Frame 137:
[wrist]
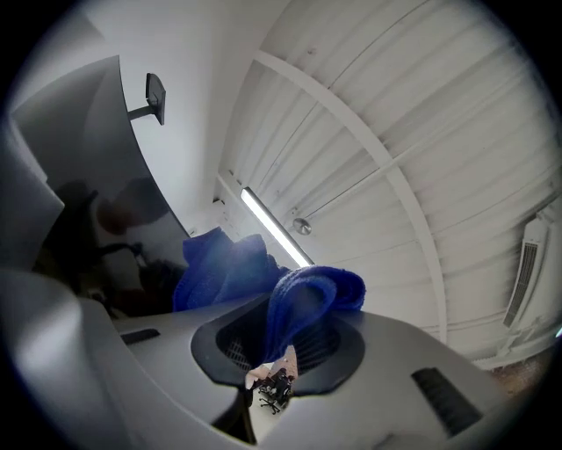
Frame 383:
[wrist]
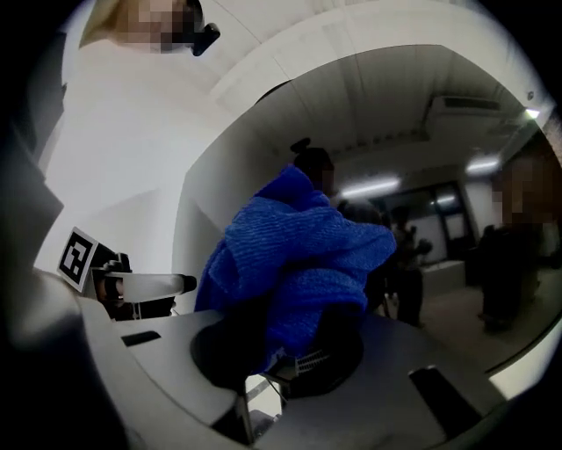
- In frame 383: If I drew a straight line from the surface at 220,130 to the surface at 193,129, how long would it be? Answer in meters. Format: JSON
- {"result_m": 0.3}
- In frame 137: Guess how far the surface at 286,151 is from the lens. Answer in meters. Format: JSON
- {"result_m": 1.3}
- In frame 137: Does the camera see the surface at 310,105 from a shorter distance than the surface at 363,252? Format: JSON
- {"result": true}
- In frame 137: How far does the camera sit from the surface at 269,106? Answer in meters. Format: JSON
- {"result_m": 1.1}
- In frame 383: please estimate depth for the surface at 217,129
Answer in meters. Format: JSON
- {"result_m": 1.0}
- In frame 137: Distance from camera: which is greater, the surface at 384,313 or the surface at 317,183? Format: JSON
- {"result": "surface at 384,313"}
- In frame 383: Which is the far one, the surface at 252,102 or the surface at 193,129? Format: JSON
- {"result": "surface at 252,102"}
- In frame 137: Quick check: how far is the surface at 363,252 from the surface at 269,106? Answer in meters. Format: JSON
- {"result_m": 1.9}
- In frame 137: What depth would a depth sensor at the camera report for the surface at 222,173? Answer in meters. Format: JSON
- {"result_m": 2.1}
